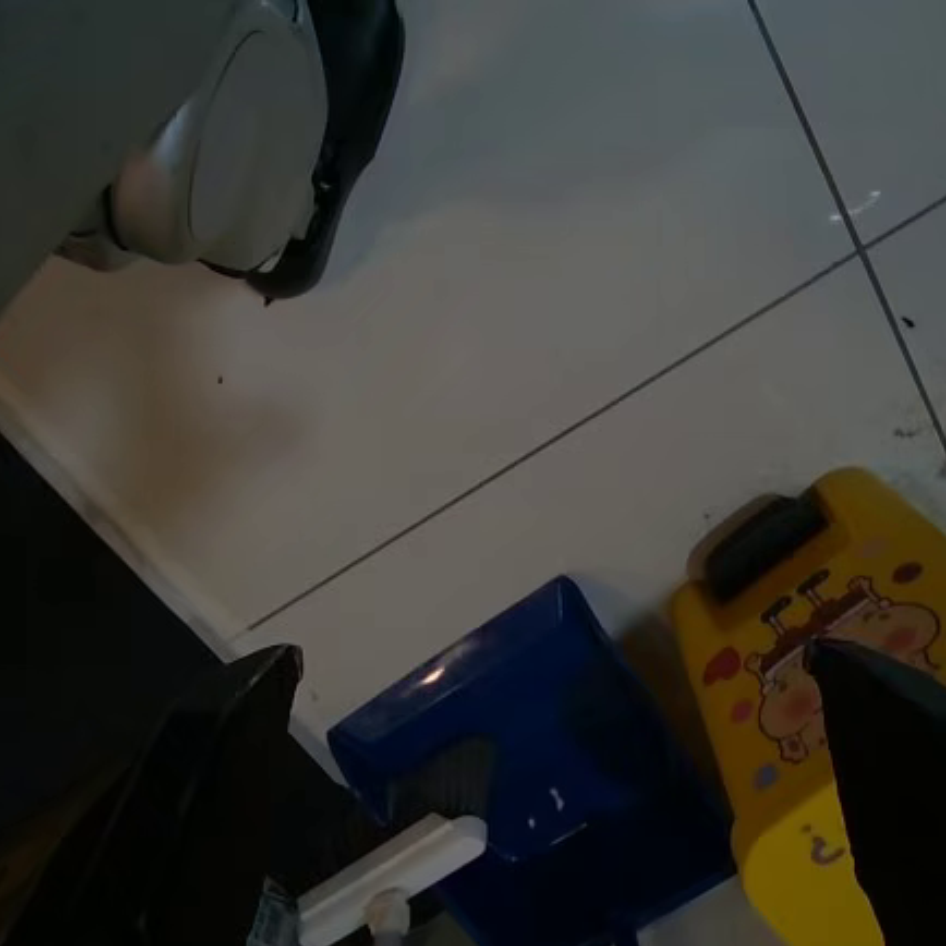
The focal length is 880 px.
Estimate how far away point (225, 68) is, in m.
0.247
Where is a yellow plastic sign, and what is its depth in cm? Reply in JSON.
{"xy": [783, 794], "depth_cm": 47.5}
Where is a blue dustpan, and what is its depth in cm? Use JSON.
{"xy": [535, 785], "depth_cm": 79.9}
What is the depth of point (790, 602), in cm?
60.1
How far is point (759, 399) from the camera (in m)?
0.660
